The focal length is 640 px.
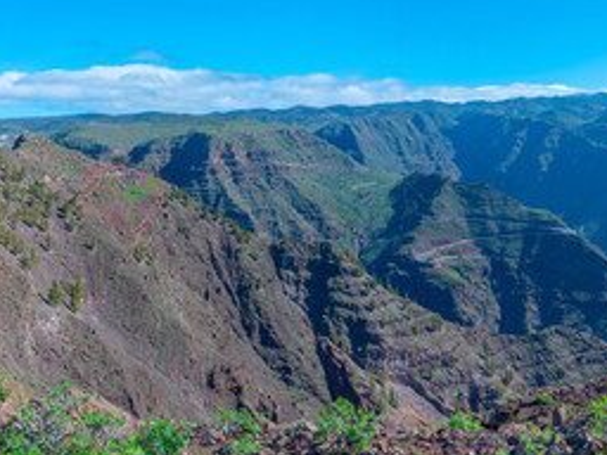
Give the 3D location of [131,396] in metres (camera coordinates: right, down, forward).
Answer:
(-18.04, 19.39, 79.68)

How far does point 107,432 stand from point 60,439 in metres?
1.58

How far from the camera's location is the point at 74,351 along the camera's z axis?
81288 millimetres

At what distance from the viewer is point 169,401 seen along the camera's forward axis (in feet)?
278

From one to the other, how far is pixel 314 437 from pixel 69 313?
68615mm

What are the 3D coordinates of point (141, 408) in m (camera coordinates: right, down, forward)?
(-17.06, 20.80, 79.64)

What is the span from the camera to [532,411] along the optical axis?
1228 inches

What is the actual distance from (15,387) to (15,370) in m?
20.0

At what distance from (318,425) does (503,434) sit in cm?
705

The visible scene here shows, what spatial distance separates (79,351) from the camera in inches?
3211

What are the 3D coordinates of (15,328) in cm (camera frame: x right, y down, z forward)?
(-2840, 1071, 7682)

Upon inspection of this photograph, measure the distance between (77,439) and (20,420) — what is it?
237 centimetres

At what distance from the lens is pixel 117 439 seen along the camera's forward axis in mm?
20190

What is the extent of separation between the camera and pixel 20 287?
3246 inches

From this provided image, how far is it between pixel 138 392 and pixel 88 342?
8.39 metres

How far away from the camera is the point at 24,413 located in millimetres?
20819

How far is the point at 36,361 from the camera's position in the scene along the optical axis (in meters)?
75.7

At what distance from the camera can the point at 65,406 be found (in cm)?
2086
